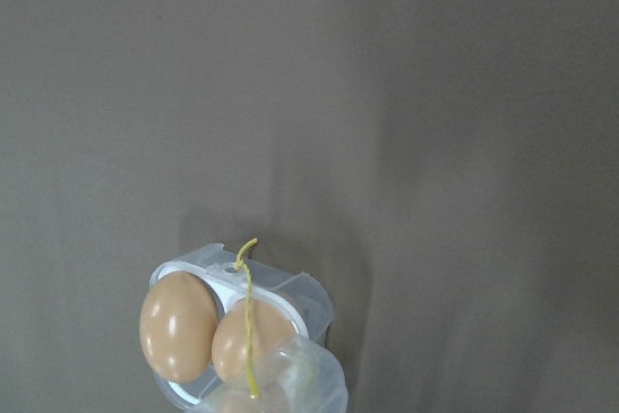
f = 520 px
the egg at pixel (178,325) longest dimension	5.7 centimeters
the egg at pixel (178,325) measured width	4.0 centimeters
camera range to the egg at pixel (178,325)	27.1 centimeters
